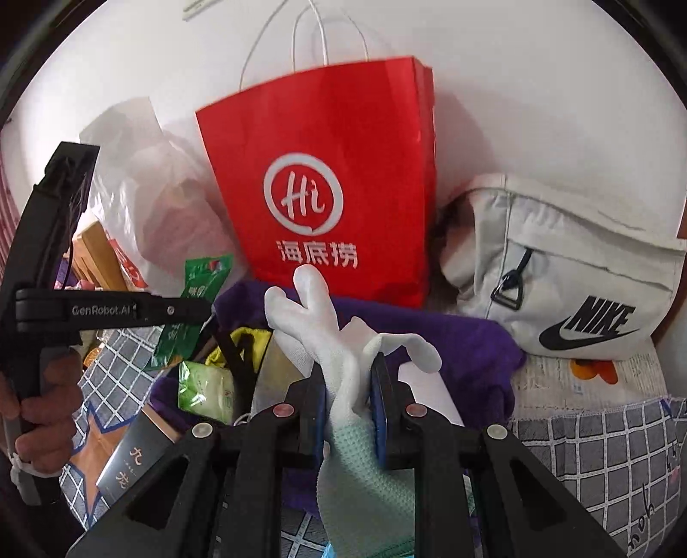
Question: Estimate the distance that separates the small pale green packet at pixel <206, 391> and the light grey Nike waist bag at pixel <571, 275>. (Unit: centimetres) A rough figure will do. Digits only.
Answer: 36

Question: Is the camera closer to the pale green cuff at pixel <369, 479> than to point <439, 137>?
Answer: Yes

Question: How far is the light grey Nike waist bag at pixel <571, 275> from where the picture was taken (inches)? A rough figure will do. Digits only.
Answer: 7

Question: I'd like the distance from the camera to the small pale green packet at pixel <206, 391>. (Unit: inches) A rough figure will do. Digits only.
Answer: 8

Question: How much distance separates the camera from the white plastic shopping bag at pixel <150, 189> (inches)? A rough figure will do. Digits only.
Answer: 9

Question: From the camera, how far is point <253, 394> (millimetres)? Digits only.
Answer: 212

